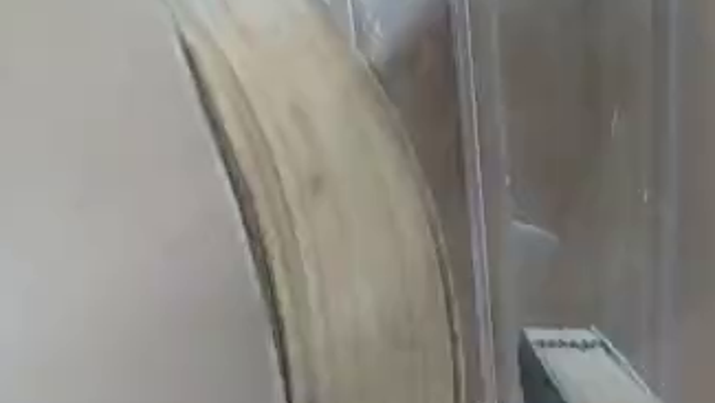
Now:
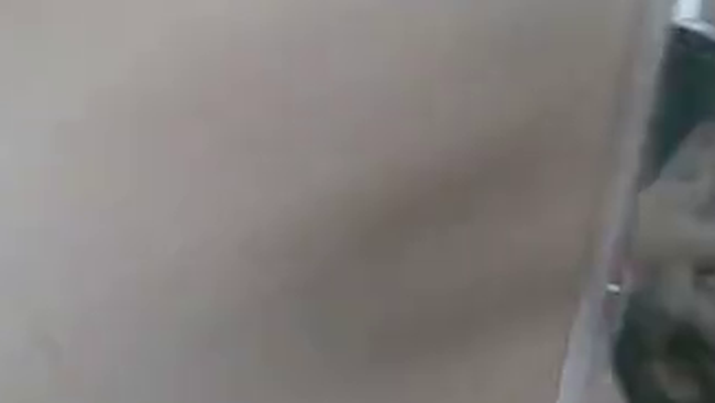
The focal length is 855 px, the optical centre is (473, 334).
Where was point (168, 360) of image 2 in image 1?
out of view
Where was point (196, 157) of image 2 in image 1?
out of view
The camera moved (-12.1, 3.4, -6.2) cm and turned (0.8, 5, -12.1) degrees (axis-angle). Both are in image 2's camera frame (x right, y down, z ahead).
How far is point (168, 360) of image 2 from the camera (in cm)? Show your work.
Match in image 1: out of view, so can't triangulate
Depth ~ 43.9 cm
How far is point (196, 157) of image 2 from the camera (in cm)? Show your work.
Match in image 1: out of view, so can't triangulate
Depth ~ 39.1 cm
